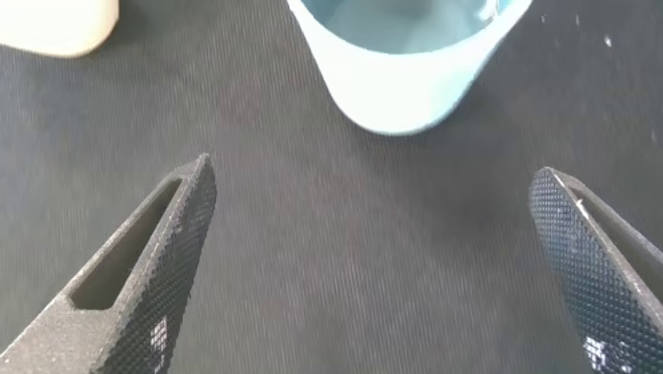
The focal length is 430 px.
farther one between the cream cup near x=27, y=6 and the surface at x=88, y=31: the surface at x=88, y=31
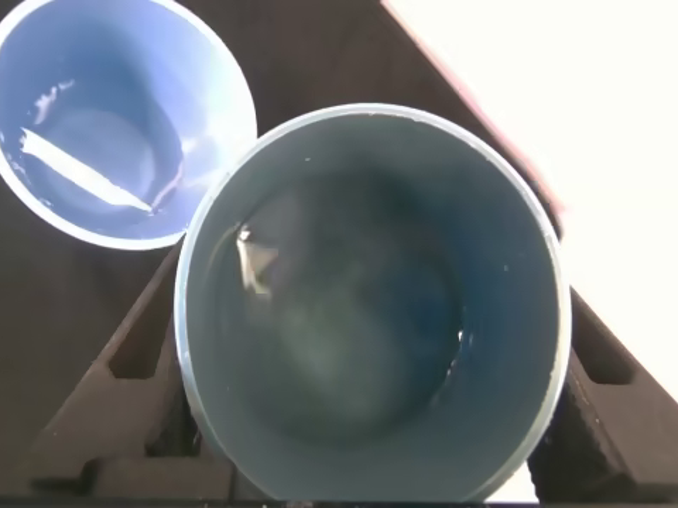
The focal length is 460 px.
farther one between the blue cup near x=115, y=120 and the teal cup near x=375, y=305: the blue cup
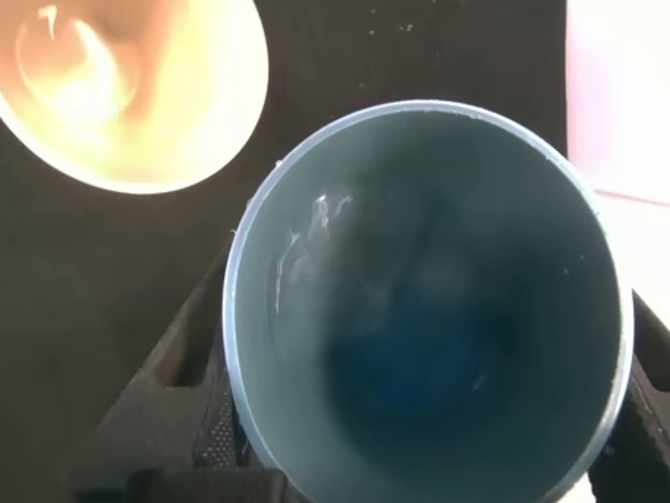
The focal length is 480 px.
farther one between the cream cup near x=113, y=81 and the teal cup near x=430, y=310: the cream cup
